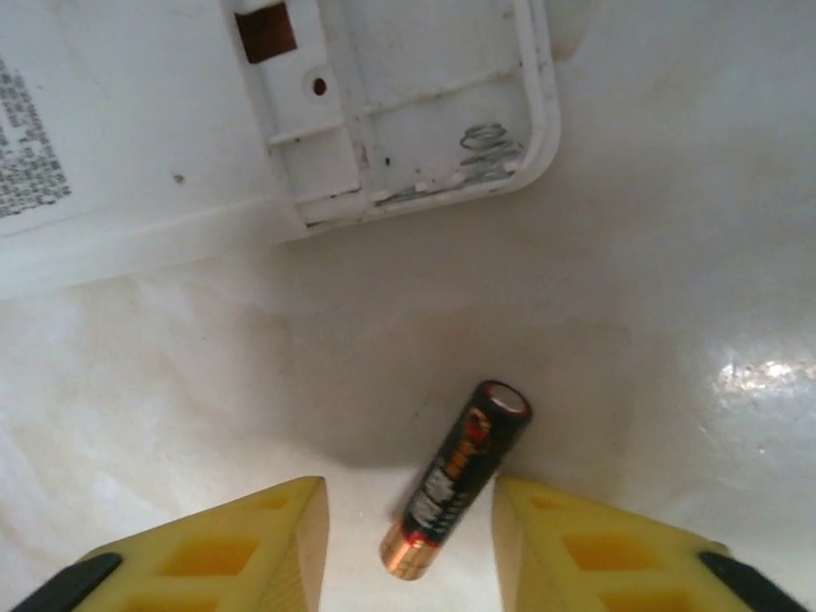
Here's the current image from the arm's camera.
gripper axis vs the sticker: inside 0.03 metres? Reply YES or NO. NO
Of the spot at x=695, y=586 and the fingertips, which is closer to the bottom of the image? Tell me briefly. The spot at x=695, y=586 is nearer the bottom of the image than the fingertips.
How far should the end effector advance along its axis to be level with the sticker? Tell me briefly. Looks like 0.012 metres.
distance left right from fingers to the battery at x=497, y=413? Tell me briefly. I'd say 0.014 metres to the right.
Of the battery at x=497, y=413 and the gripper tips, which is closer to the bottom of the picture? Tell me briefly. The gripper tips are closer to the bottom edge than the battery at x=497, y=413.
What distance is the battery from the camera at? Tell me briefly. The camera is 0.082 metres from the battery.
